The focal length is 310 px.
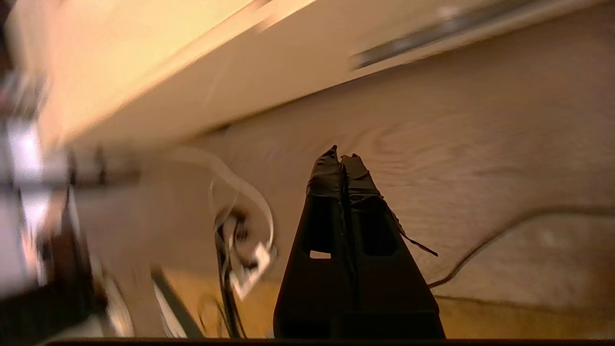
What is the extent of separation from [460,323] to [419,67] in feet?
1.66

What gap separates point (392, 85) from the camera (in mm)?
631

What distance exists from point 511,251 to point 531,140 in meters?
0.20

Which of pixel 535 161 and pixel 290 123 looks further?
pixel 290 123

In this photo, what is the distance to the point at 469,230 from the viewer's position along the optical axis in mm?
587

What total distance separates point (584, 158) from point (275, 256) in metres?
0.72

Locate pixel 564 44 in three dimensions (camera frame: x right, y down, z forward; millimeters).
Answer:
(382, -196, 465)

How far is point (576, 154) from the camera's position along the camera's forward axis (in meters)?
0.47

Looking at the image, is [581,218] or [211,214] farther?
[211,214]

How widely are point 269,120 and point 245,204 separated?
0.27m

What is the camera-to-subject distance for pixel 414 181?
634mm

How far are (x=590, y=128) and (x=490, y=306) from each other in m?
0.35

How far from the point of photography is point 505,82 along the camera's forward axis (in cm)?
51.6

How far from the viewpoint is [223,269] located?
1052mm

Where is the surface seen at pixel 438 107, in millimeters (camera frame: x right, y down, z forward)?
(243, -128, 584)

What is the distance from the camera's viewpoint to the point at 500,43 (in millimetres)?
512

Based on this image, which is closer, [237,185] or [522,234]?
[522,234]

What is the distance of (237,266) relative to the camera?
39.57 inches

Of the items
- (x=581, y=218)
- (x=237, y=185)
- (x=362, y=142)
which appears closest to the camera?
(x=581, y=218)

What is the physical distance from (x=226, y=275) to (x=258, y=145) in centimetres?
46.6

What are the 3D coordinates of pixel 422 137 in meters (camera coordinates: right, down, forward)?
(0.222, -0.076, 0.612)

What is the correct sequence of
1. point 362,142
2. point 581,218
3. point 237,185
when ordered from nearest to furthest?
point 581,218
point 362,142
point 237,185

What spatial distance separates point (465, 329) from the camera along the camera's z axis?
611 millimetres
